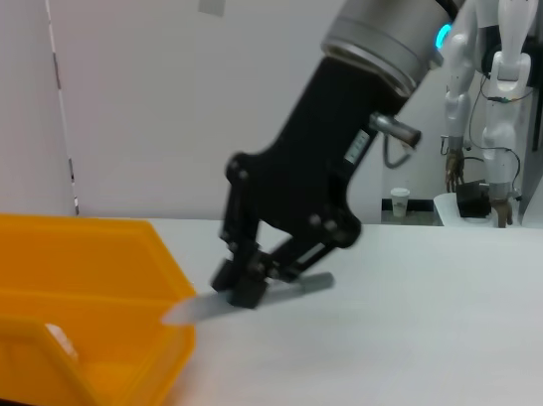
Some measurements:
Q: What is the depth value of the spot at (153,50) (metres)? Just the number.
A: 0.73
Q: the depth at the spot at (269,107) (metres)? Just the number.
A: 0.74
Q: how far between the spot at (269,107) and the spot at (508,390)
Report lengths in metres. Just the number.
A: 0.43
Q: Does the spot at (102,74) lie farther from the camera than the spot at (86,237)? (yes/no)
A: Yes.
Q: How far from the camera would you say the spot at (189,306) is (metres)? Just the number.
A: 0.42
Q: Tell me if the spot at (508,390) is farther away than the spot at (527,147). (yes/no)
A: No.
Q: What's the 3D distance the spot at (527,147) to the spot at (86,237) (metres)? Just the number.
A: 1.76
